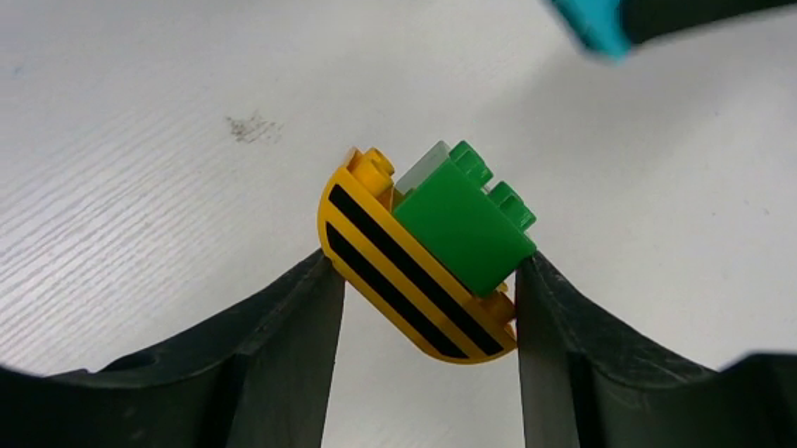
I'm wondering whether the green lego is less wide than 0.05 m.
Yep
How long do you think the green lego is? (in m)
I make the green lego about 0.03 m.
